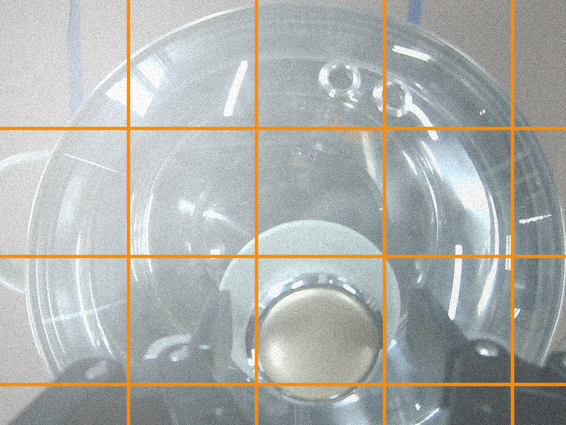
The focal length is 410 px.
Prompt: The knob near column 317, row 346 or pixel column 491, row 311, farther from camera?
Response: pixel column 491, row 311

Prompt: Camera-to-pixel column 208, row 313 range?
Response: 12.9 centimeters

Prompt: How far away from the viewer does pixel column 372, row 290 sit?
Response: 14.6 centimeters

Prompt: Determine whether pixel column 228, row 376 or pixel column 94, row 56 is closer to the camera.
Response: pixel column 228, row 376

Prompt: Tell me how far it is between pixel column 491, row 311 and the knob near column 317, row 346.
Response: 12.2 centimeters

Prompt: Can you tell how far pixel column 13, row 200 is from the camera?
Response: 30.8 centimeters

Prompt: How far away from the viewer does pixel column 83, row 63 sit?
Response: 29.3 centimeters

